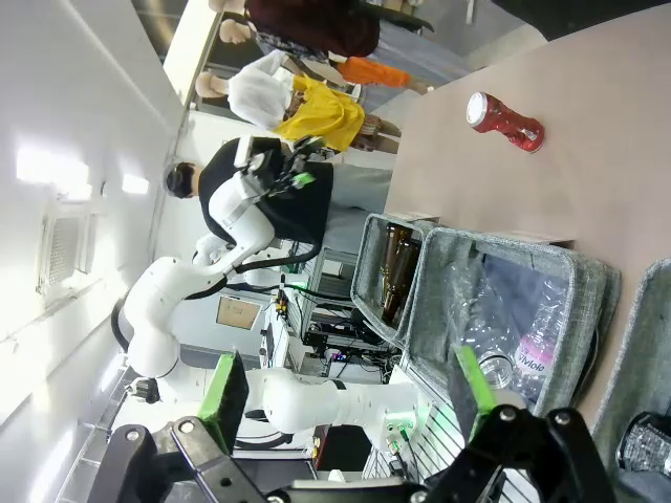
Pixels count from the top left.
Is the surface at (312, 34) less than 4 metres out from the lens?
Options: No | Yes
Yes
Which one's further back, the surface at (585, 73) or the surface at (245, 301)?
Options: the surface at (245, 301) | the surface at (585, 73)
the surface at (245, 301)
Which has the lower depth value, the surface at (63, 432) or the surface at (600, 409)?
Options: the surface at (63, 432) | the surface at (600, 409)
the surface at (600, 409)
How far is the surface at (637, 303) to the surface at (585, 73)?
Options: 0.35 metres | 0.64 metres | 2.12 metres | 1.17 metres
0.35 metres
